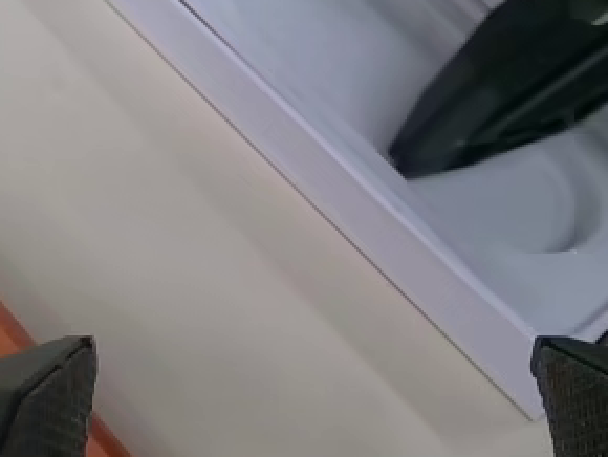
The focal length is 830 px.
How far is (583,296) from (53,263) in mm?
125

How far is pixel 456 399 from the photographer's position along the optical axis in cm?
19.7

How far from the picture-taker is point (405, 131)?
21.2cm

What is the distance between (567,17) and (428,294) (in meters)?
0.072

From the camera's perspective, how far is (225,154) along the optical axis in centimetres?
22.4

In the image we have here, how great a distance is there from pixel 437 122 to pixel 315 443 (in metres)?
0.083

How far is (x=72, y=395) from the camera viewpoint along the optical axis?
9.2 centimetres

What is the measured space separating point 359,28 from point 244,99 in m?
0.047

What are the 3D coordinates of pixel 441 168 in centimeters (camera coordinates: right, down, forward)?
(3.3, -1.4, 21.0)

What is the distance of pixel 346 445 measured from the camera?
181 millimetres

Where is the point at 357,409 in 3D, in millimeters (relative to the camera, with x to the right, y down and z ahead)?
(12, 41, 187)

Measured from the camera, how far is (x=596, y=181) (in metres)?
0.227

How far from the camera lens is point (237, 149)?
22.5cm

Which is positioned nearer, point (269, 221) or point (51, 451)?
point (51, 451)

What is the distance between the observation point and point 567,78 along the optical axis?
0.199 metres

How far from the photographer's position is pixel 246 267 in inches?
7.99

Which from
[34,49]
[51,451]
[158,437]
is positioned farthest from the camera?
[34,49]

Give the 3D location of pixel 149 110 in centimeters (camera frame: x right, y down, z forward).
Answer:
(-4.2, -3.2, 22.6)

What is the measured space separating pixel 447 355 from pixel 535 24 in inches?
3.20

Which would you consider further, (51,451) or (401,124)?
(401,124)

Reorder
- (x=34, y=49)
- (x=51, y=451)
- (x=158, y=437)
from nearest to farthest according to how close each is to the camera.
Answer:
(x=51, y=451) < (x=158, y=437) < (x=34, y=49)

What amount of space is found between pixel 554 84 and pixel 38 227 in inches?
4.93
